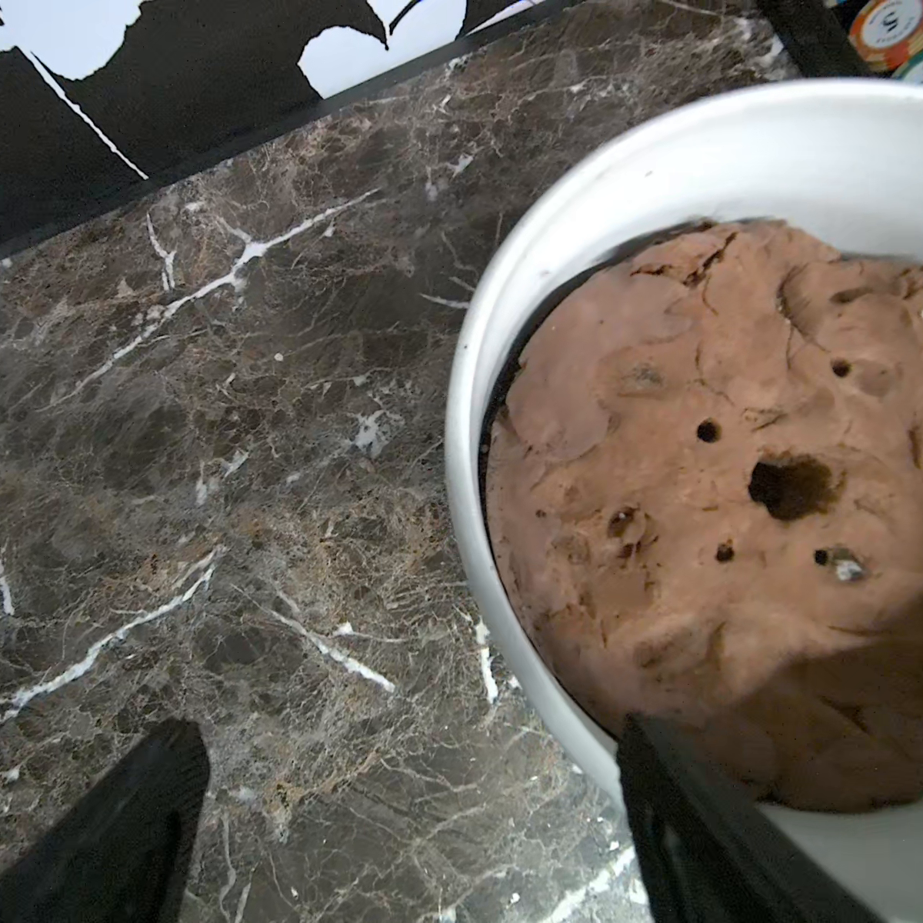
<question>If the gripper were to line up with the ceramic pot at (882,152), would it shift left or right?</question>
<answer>right</answer>
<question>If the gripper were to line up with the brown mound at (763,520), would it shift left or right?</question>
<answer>right</answer>
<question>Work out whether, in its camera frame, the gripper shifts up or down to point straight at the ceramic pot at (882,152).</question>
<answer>up</answer>
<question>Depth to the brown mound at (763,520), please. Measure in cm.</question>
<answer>roughly 16.0 cm</answer>
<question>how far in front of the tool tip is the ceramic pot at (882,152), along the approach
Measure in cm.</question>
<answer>roughly 11.4 cm</answer>
